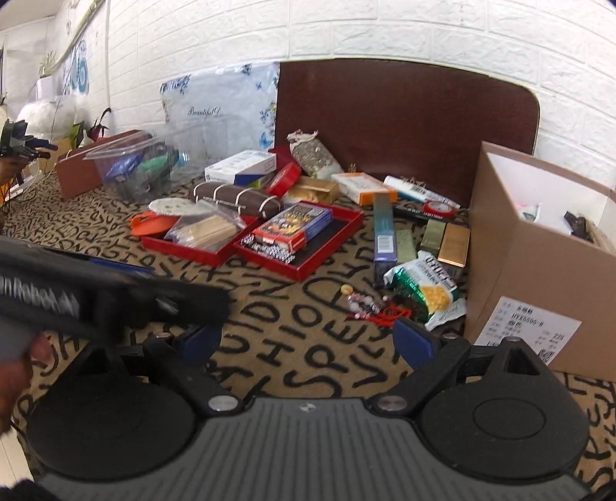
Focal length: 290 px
Looking at the point at 436,210 and the point at 174,374, what sits nearer the lens is the point at 174,374.
The depth of the point at 291,184 is 43 centimeters.
The depth of the point at 521,188 exceeds that of the point at 521,249 by 21 centimeters.
Relative to the camera, the point at 422,252 sits at a depth of 28 centimeters.
Looking through the camera, the point at 476,217 is about 29 centimeters away.
The point at 291,184 lies at a distance from the point at 436,210 of about 22 centimeters.
